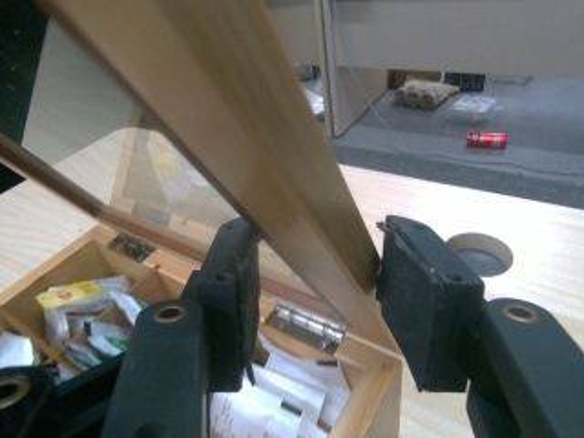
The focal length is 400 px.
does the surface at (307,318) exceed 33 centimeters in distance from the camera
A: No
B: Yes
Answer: A
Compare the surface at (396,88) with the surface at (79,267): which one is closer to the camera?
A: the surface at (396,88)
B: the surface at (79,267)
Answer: B
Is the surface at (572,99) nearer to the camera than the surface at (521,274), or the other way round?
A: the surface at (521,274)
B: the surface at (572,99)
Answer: A
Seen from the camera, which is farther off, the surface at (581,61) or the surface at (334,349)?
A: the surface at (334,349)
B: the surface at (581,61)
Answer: B
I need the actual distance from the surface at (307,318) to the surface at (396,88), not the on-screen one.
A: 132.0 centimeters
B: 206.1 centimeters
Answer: B
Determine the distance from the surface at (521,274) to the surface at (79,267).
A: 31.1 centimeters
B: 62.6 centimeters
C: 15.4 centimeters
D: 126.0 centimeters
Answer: A
